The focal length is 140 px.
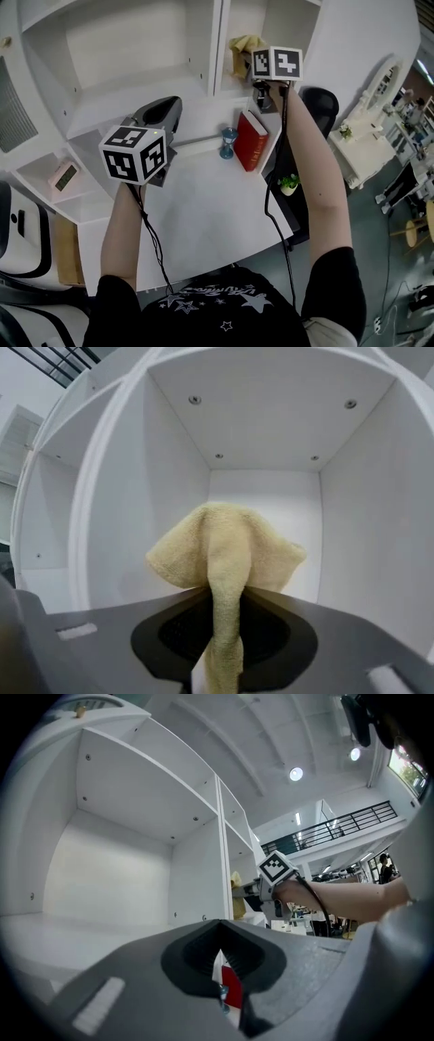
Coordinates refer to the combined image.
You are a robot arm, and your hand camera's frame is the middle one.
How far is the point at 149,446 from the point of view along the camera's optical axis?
13.1 centimetres

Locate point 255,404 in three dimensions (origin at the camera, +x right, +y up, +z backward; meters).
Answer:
(0.043, 0.139, -0.133)

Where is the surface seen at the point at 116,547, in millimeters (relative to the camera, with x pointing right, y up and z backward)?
(-84, -23, -104)

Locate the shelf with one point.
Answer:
(372,509)

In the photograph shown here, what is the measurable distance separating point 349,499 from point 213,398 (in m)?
0.233

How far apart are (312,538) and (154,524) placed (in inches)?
11.27

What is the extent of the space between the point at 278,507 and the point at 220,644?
261 millimetres

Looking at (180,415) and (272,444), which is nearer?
(180,415)

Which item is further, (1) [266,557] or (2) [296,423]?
(2) [296,423]

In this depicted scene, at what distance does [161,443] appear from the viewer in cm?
14.8

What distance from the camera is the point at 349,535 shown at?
0.508ft

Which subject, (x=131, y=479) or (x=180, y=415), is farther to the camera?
(x=180, y=415)

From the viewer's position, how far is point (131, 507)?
0.389 ft

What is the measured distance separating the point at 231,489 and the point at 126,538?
24.1cm

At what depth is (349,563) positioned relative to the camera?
0.150m

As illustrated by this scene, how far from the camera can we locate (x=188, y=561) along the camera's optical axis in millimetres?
101

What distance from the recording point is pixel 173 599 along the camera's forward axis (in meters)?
0.078

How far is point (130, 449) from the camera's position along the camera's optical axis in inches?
4.29
